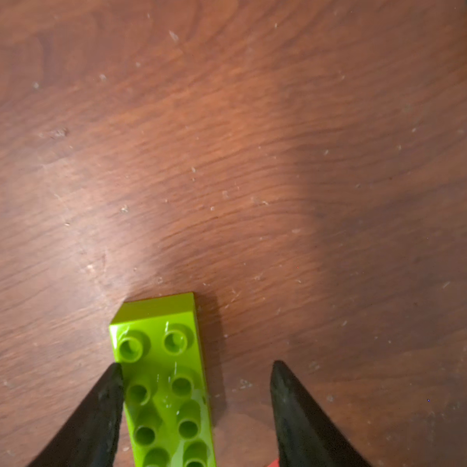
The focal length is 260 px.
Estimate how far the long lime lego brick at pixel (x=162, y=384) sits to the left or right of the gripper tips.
Left: 1.4 cm
